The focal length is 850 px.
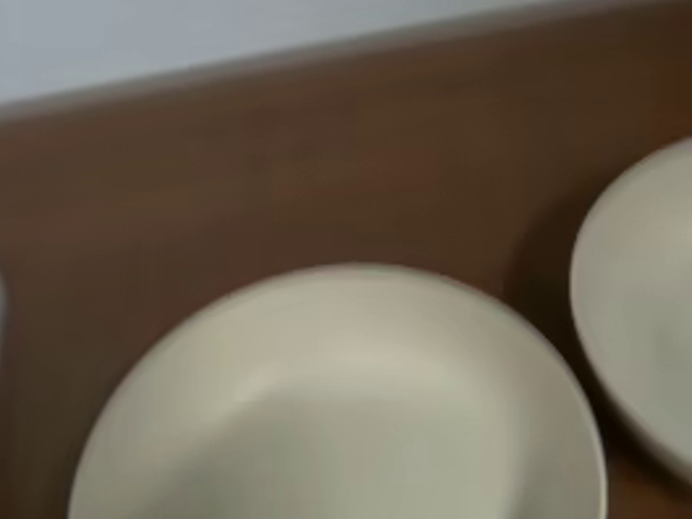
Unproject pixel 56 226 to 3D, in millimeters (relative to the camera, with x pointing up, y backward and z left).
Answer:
(19, -513, 174)

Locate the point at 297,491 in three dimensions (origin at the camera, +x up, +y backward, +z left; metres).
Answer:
(-0.100, -0.365, 0.021)

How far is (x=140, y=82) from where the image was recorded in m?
0.604

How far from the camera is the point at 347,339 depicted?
0.391m

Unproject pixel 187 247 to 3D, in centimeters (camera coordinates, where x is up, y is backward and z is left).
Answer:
(0.6, -48.3, 9.0)

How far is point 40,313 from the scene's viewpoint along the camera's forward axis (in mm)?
464

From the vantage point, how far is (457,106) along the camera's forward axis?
535mm

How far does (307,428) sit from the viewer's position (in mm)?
384

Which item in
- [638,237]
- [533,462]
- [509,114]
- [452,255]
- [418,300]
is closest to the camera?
[533,462]

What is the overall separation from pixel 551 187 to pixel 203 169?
0.692 feet

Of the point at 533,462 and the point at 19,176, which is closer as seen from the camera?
the point at 533,462

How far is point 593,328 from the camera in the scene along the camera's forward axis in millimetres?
365

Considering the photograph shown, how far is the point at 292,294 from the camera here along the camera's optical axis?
1.257 feet

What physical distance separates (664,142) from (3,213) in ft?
1.306

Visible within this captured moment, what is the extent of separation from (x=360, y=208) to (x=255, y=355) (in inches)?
5.18

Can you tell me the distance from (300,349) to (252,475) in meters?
0.060

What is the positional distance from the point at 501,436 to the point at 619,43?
31.3 cm

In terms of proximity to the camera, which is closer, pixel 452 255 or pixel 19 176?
pixel 452 255

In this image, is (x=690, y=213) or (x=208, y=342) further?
(x=690, y=213)

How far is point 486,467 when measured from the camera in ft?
1.171

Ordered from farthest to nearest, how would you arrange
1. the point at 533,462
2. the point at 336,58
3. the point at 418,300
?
the point at 336,58 > the point at 418,300 > the point at 533,462

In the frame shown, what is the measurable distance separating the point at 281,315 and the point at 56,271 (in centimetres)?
17.0

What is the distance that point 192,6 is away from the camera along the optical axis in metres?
0.568
